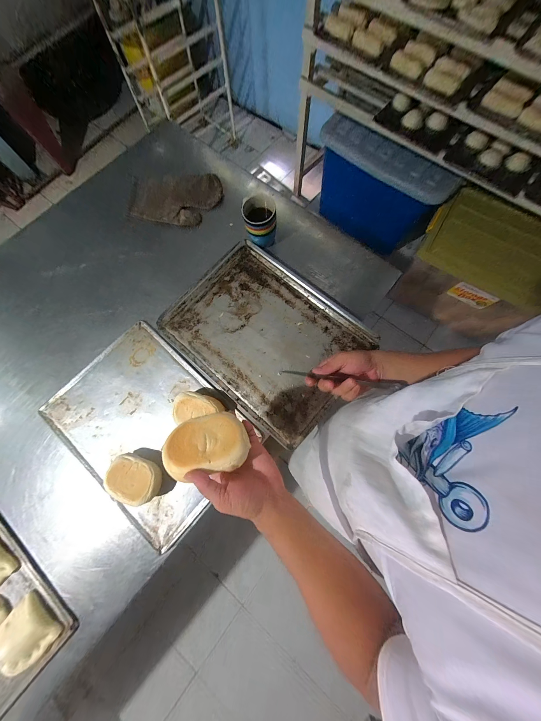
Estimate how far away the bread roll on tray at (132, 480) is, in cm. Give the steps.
Endpoints: (103, 480), (162, 480)
True size ≈ 12.9 cm
Size in pixels = 162 - 103 = 59 px
Focal length ≈ 230 px
Distance = focal length * true size / size in pixels = 230 * 12.9 / 59 = 50.3 cm
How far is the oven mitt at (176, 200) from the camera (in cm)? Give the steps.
Endpoints: (130, 205), (223, 196)
True size ≈ 28.6 cm
Size in pixels = sqrt((223 - 130)^2 + (205 - 196)^2) = 93 px
Distance = focal length * true size / size in pixels = 230 * 28.6 / 93 = 70.7 cm
